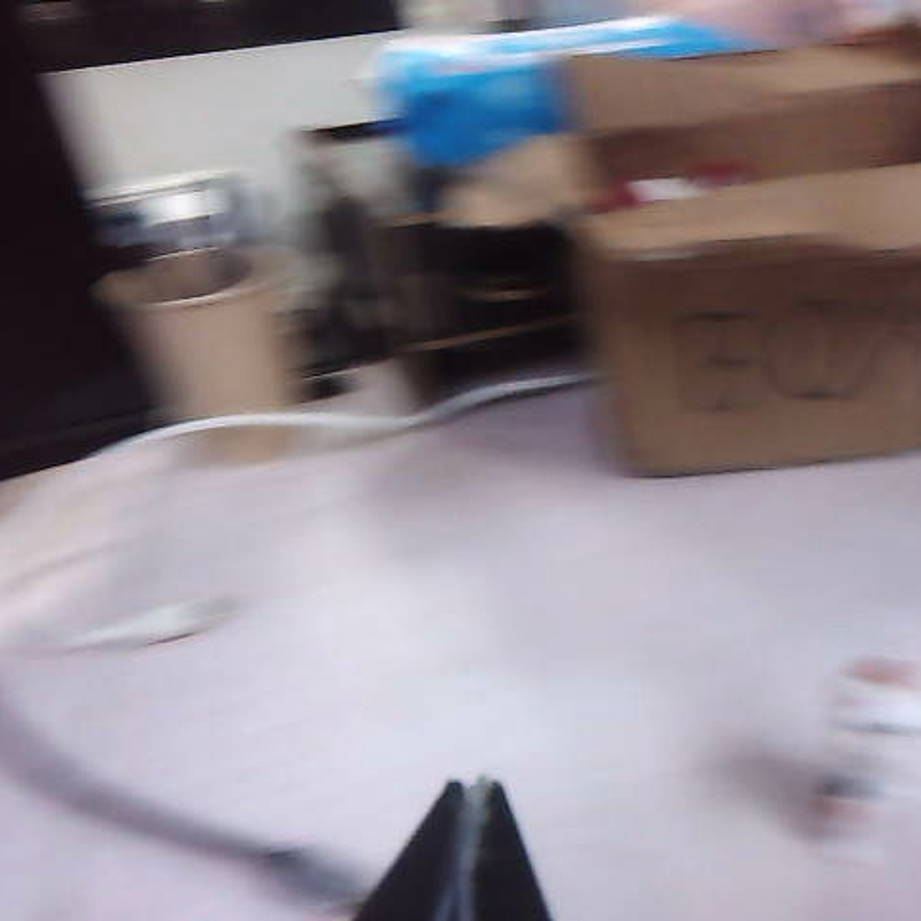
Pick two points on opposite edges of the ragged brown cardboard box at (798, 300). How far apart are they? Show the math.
Physical size ≈ 20.5 cm
Opposite edges: (788, 53), (805, 462)
Size in the image = √((805 - 788)² + (462 - 53)²) = 409 px
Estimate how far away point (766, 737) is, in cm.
27.6
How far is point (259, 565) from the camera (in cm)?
36.8
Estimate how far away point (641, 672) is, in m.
0.303
